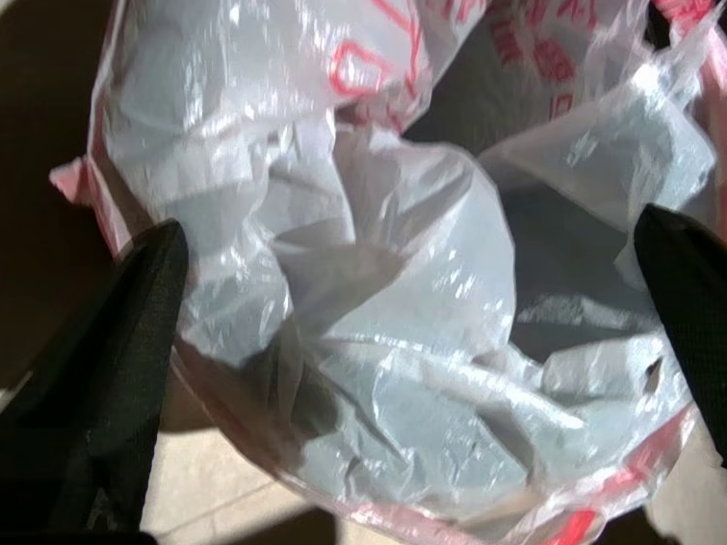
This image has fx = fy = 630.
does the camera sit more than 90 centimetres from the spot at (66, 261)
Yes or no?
No
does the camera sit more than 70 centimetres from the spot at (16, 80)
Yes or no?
No
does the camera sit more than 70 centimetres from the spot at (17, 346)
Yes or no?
No
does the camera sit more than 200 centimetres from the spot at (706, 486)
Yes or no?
No
